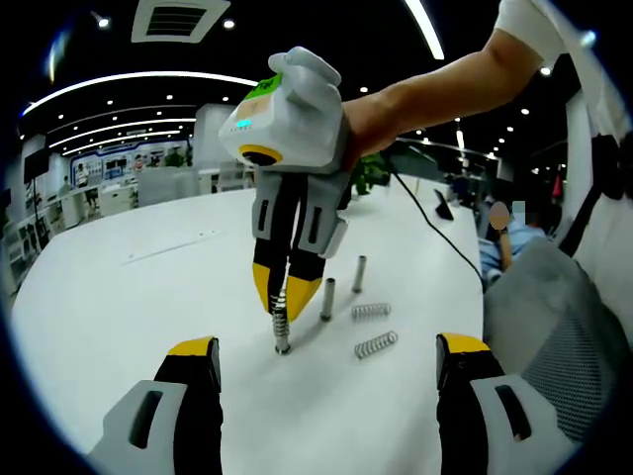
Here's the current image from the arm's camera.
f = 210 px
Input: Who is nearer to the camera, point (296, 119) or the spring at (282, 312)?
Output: point (296, 119)
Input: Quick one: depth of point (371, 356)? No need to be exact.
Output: roughly 20 centimeters
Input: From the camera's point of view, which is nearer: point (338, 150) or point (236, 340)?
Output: point (338, 150)
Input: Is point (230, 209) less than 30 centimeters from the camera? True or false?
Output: false
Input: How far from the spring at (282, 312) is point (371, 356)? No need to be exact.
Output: roughly 11 centimeters
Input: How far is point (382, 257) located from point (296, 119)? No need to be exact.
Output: roughly 39 centimeters
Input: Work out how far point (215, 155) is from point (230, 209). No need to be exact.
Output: roughly 507 centimeters
